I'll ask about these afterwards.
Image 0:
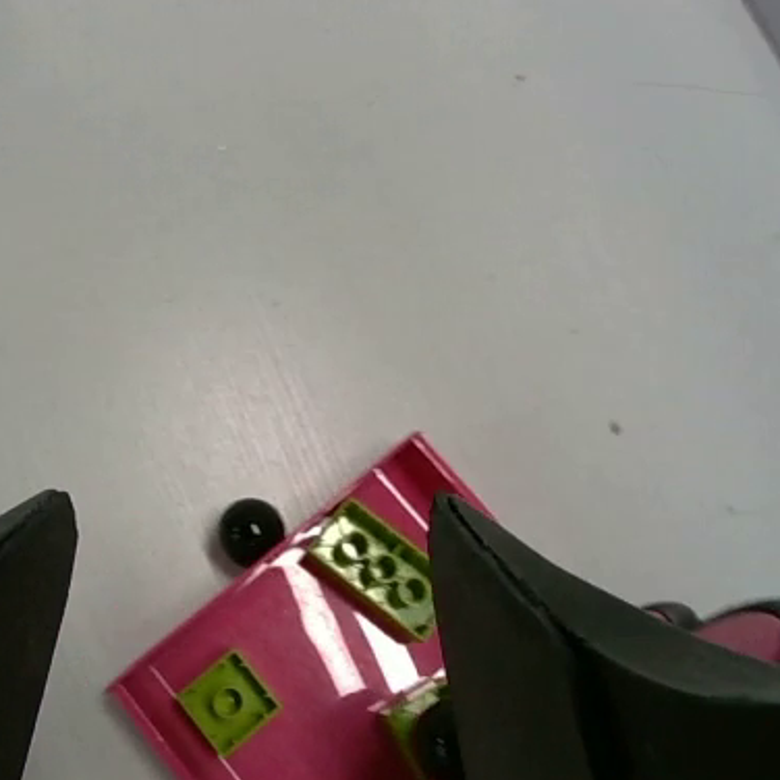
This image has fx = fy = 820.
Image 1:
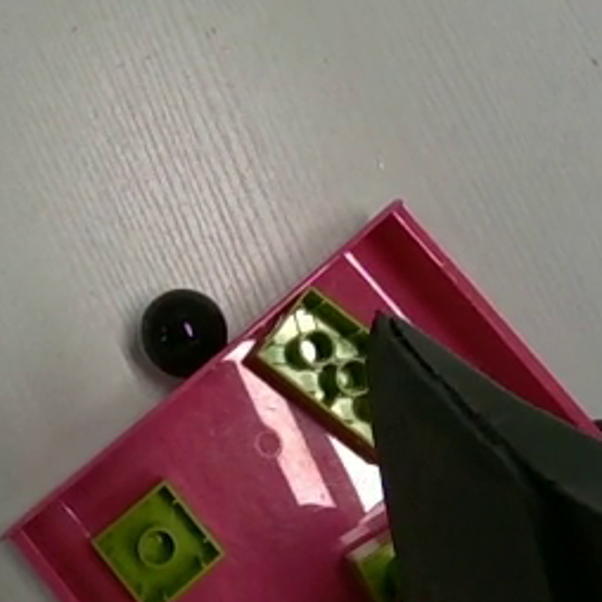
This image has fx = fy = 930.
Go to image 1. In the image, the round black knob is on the left.
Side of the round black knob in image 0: left.
